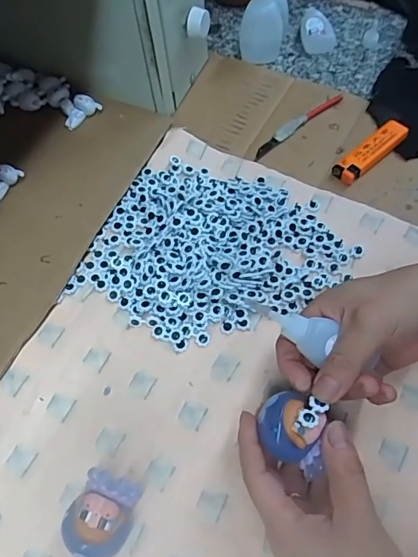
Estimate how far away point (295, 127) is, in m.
0.459
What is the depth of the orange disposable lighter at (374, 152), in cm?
43.5
